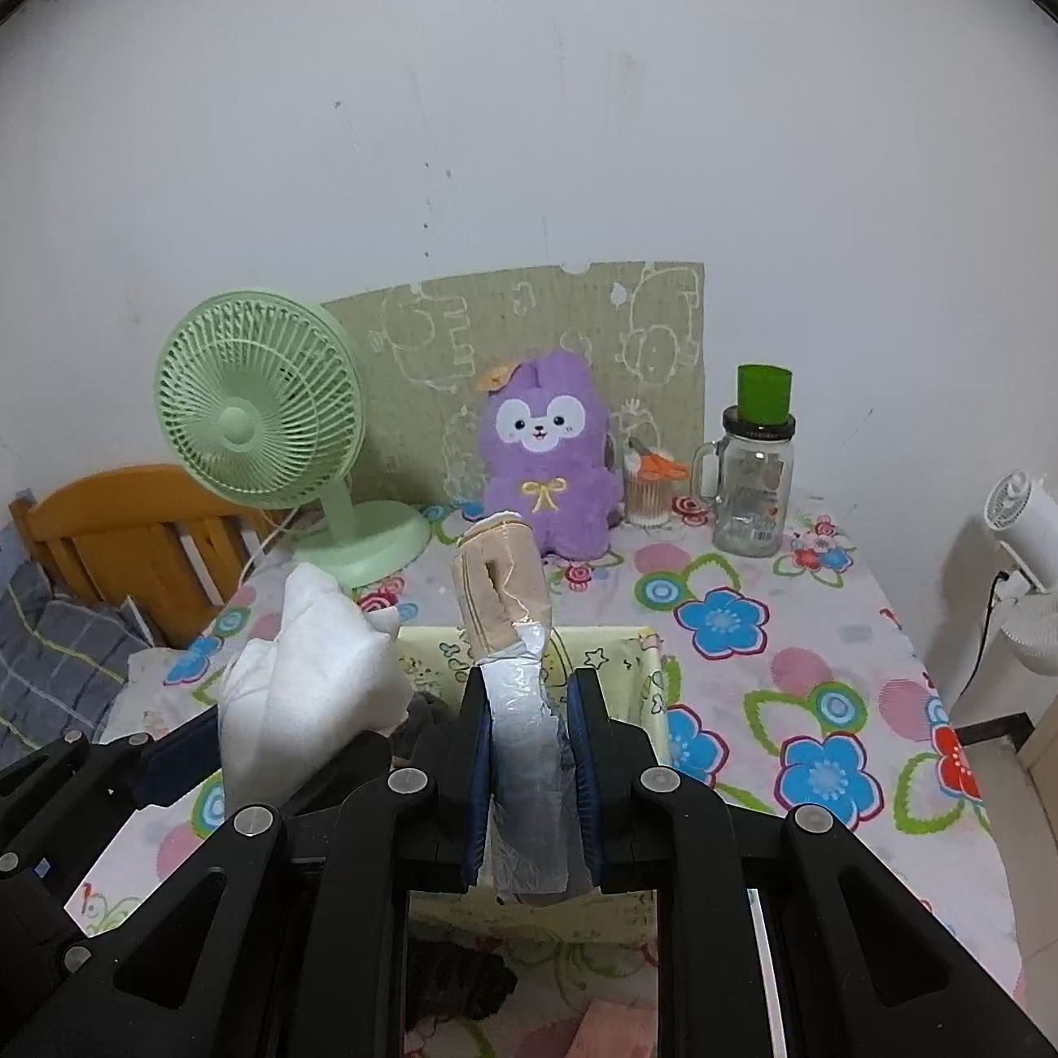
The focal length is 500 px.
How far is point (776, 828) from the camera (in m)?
0.07
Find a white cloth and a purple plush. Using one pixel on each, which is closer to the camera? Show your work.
White cloth: at (296, 696), depth ~ 11.2 cm
Purple plush: at (544, 424), depth ~ 48.9 cm
Comparison: 11.2 < 48.9
Closer to the camera: white cloth
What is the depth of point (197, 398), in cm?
35.6
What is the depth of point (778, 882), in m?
0.06
